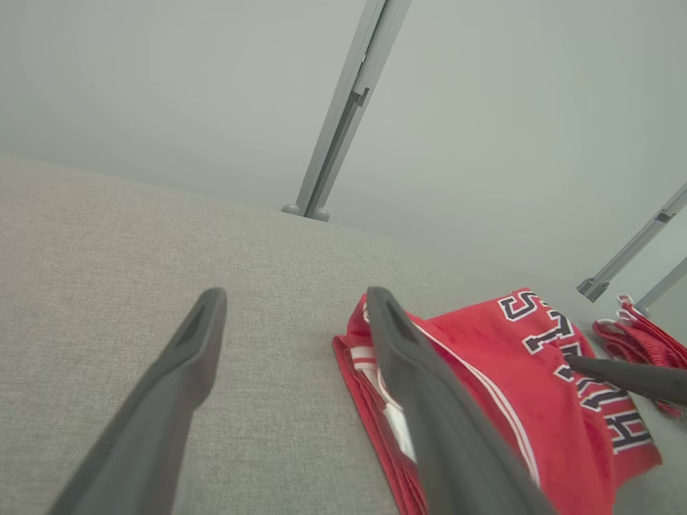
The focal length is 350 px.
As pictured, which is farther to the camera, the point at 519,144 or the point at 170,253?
the point at 519,144

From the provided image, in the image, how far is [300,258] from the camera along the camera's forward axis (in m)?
0.353

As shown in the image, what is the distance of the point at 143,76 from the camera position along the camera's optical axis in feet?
1.814

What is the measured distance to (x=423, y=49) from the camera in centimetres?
67.7

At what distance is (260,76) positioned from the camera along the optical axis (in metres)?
0.611

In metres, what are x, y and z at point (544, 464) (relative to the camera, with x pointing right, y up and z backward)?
(0.124, -0.128, -0.220)

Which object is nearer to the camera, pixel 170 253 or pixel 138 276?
pixel 138 276

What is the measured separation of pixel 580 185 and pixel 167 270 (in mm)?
1036

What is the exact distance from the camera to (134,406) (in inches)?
2.47

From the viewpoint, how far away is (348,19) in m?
0.605

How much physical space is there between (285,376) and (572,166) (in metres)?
0.960

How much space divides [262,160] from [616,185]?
0.924m

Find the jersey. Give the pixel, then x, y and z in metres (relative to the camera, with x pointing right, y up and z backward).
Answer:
(524,400), at (0.128, -0.101, -0.256)

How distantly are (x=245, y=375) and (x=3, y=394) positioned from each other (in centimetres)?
12.6

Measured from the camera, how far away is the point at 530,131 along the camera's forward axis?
834mm

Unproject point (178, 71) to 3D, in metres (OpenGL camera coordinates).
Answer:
(-0.275, 0.313, -0.565)

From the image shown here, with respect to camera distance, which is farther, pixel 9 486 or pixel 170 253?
pixel 170 253

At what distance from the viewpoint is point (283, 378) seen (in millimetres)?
225

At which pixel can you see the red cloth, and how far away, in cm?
(638,344), 42.9 cm
